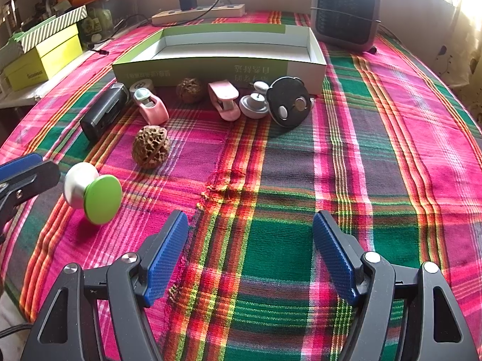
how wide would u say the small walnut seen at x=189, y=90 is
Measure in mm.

About 26 mm.

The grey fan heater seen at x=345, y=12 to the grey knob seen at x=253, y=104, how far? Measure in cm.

About 26.2 cm.

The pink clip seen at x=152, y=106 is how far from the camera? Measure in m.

About 0.170 m.

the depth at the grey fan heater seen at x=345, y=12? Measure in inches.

About 10.6 in.

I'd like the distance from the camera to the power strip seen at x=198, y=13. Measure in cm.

About 46.5 cm.

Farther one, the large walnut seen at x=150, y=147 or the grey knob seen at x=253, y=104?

The grey knob.

